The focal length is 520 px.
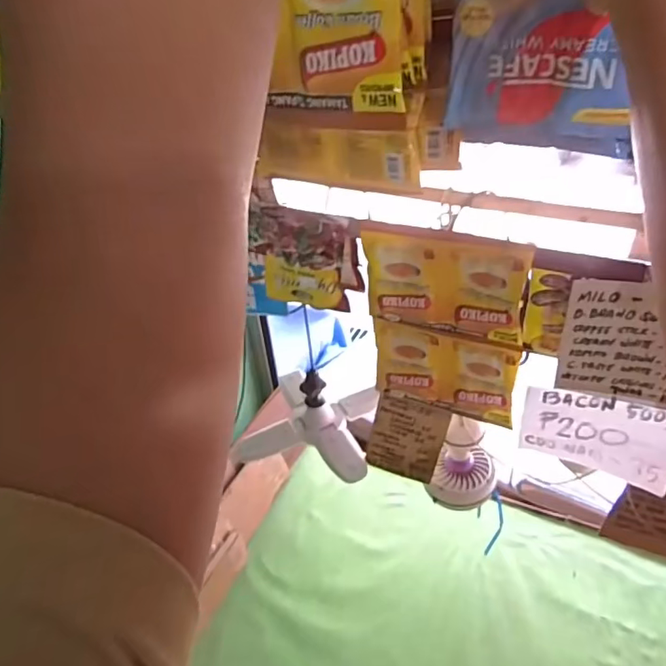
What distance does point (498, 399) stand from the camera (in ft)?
1.80

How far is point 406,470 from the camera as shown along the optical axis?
952mm

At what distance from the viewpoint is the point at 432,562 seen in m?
1.18

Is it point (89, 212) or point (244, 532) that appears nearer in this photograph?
point (89, 212)

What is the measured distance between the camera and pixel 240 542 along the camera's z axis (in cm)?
115.7

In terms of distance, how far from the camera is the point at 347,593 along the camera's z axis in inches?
46.05

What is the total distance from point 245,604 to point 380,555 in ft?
1.02

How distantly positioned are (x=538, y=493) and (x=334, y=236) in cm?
107.0

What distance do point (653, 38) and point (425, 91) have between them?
0.19 metres

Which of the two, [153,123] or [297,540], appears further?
[297,540]

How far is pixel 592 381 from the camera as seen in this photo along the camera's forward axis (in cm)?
47.0

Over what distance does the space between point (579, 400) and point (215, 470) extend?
0.42m

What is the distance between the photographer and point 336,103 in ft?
1.07

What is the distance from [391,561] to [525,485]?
0.40m

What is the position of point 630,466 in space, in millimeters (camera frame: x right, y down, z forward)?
(285, 127, 486)

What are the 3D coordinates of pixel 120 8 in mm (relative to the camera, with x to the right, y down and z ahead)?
(-52, -80, 130)

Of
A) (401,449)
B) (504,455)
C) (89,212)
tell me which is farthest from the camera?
(504,455)

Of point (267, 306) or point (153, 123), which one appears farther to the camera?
point (267, 306)

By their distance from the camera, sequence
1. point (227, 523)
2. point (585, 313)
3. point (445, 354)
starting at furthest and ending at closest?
point (227, 523)
point (445, 354)
point (585, 313)

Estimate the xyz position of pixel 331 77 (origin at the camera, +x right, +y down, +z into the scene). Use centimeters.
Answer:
(-0.1, -15.5, 31.2)

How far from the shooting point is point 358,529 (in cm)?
126.8

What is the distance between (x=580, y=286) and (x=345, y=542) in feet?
3.27

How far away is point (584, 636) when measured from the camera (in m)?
1.00
